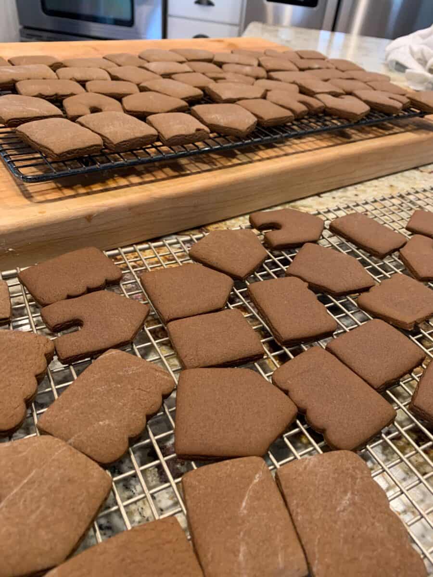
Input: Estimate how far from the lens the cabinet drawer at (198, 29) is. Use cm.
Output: 362.6 centimeters
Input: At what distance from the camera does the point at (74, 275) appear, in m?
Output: 1.573 meters
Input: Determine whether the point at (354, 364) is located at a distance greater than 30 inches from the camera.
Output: yes
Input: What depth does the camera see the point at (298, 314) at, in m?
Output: 1.552 meters
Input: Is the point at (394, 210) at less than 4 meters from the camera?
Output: yes
